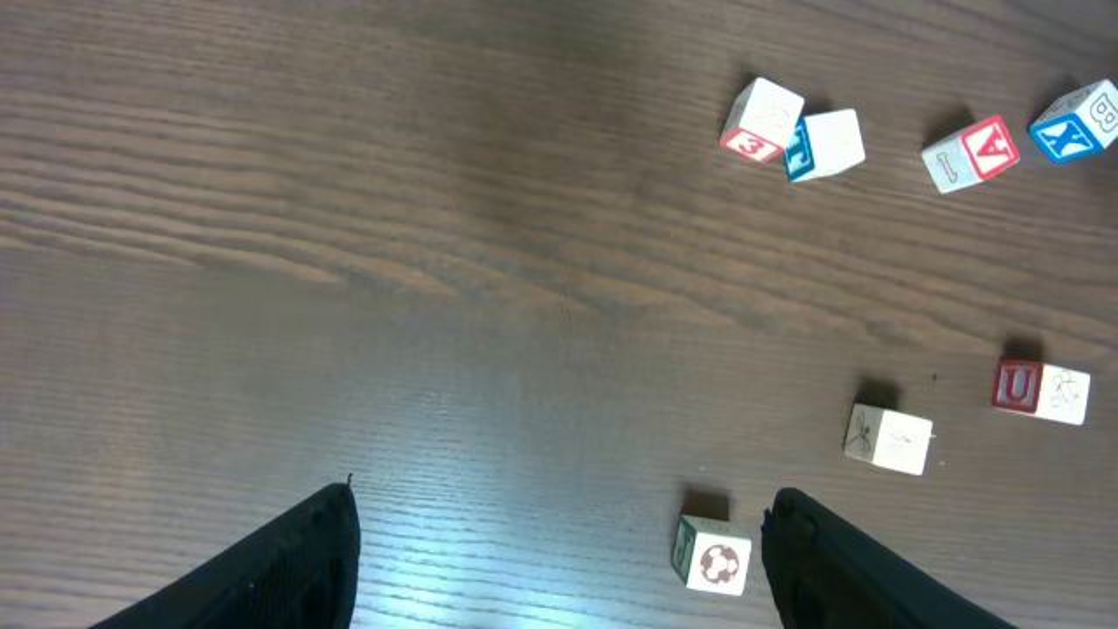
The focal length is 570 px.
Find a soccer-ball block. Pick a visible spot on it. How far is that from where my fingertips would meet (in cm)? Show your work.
Where the fingertips would meet: pixel (557, 516), depth ≈ 9.5 cm
Soccer-ball block: pixel (711, 542), depth ≈ 28.9 cm
Ahead = object depth − fingertip depth = 28.9 − 9.5 = 19.4 cm
Right of the fingertips ≈ 7.7 cm
Down from the fingertips ≈ 8.2 cm
Total distance = √(ahead² + right² + down²) = √(19.4² + 7.7² + 8.2²) = 22.4 cm
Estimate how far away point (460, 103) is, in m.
0.31
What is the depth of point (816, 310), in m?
0.33
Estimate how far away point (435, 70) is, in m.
0.31
